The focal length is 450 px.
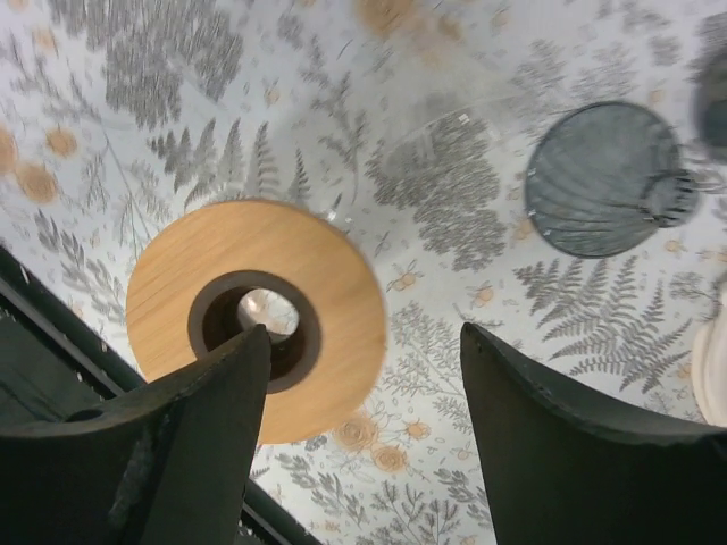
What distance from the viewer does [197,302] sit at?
0.198 meters

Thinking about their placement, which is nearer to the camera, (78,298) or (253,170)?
(253,170)

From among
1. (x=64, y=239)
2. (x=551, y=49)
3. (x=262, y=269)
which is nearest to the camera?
(x=262, y=269)

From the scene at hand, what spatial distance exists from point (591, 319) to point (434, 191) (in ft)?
0.526

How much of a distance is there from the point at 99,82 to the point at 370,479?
1.260ft

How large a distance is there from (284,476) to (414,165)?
29.7 cm

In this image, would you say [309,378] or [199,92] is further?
[199,92]

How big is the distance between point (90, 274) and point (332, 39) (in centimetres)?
25.9

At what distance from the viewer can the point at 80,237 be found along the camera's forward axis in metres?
0.343

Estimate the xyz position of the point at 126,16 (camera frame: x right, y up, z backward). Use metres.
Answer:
(-0.162, 0.175, -0.295)

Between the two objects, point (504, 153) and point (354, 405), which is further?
point (504, 153)

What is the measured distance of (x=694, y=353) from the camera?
350 millimetres

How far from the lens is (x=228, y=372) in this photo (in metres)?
0.103

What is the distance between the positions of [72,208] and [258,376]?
296 millimetres

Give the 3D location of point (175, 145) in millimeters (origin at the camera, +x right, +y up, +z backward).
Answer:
(-139, 95, -319)

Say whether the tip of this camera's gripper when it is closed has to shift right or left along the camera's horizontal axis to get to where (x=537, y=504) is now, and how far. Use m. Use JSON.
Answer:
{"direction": "right", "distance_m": 0.033}

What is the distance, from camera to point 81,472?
0.170 feet

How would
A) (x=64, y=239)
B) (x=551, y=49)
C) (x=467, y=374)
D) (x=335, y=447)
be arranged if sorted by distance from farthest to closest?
(x=335, y=447)
(x=64, y=239)
(x=551, y=49)
(x=467, y=374)

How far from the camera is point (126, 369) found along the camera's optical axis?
0.379 metres

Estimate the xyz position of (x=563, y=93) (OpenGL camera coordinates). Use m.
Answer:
(0.132, 0.124, -0.298)

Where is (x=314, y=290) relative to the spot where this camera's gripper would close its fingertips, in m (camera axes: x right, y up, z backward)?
(-0.022, 0.014, -0.044)

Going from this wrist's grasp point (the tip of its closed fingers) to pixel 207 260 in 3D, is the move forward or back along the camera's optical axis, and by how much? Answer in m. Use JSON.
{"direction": "forward", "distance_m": 0.042}

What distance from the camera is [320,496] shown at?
41.0cm

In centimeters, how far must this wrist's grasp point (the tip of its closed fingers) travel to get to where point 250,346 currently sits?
4.1

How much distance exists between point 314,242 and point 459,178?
0.167 metres

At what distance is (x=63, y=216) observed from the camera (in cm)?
33.9

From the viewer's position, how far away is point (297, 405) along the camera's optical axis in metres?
0.212
